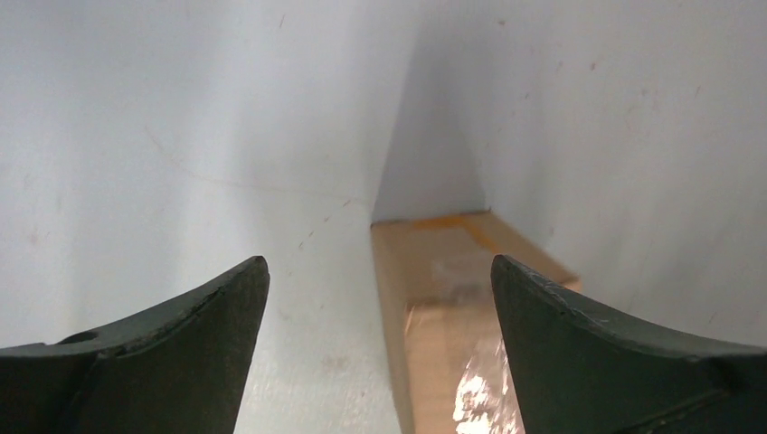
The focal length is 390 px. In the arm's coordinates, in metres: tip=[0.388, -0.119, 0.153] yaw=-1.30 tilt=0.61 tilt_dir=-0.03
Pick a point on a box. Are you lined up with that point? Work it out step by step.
Box: at (432, 253)
Spot straight below the gripper: (341, 184)
Offset right in the image ≈ 0.049 m
Offset up in the image ≈ -0.030 m
Image right, in the arm's axes = (cos(yaw), sin(yaw)) = (cos(-1.30), sin(-1.30)) = (0.267, -0.964)
Image up, in the arm's axes = (-sin(yaw), cos(yaw)) = (0.964, 0.267)
Move = offset right × image right + offset up × image up = 0.049 × (0.267, -0.964) + (-0.030) × (0.964, 0.267) = (-0.016, -0.055) m
Goal = tip + move = (0.388, -0.119) + (-0.016, -0.055) = (0.372, -0.174) m
Distance to move = √((-0.016)² + (-0.055)²) = 0.057 m
Lined up (within 0.02 m)? 0.057 ≥ 0.02, so no
